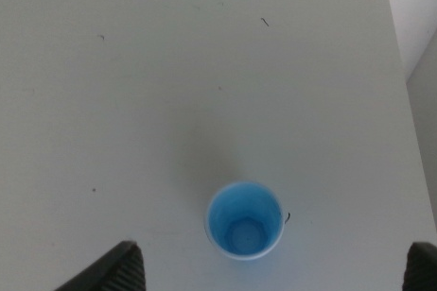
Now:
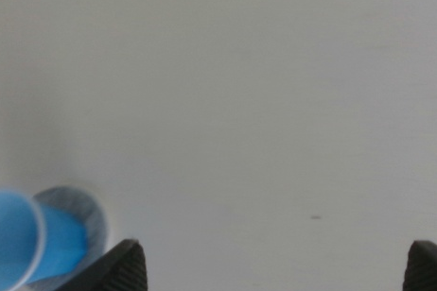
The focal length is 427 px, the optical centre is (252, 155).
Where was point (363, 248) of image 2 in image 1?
[145, 209]
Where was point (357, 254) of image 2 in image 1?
[141, 214]
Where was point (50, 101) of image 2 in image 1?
out of view
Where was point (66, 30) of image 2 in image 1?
out of view
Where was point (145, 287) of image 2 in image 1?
on the gripper
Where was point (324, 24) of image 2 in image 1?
[118, 63]
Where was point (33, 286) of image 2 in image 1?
out of view
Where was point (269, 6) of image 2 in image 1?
[77, 52]
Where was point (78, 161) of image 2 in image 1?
out of view
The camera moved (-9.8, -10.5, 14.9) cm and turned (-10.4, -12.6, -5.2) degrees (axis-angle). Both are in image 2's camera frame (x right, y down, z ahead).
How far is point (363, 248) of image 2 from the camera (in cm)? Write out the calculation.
Match in image 1: (145, 209)
Lens distortion: small
Corrected for the turn = (145, 209) rotated by (10.4, 12.6, 5.2) degrees = (241, 125)
Disparity in y = 125 - 248 = -123 px
Pixels from centre = 125 - 155 = -30 px
Depth = (focal length · move down - pixels from centre · move ahead) / disparity = (427 · (-10.5) - (-30) · 14.9) / (-123) = (-4483.5 - (-447)) / (-123) = -4036.5 / (-123) = 32.8 cm
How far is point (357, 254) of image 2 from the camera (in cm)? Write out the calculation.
Match in image 1: (141, 214)
Lens distortion: small
Corrected for the turn = (141, 214) rotated by (10.4, 12.6, 5.2) degrees = (237, 130)
Disparity in y = 130 - 254 = -124 px
Pixels from centre = 130 - 155 = -25 px
Depth = (focal length · move down - pixels from centre · move ahead) / disparity = (427 · (-10.5) - (-25) · 14.9) / (-124) = (-4483.5 - (-372.5)) / (-124) = -4111 / (-124) = 33.2 cm
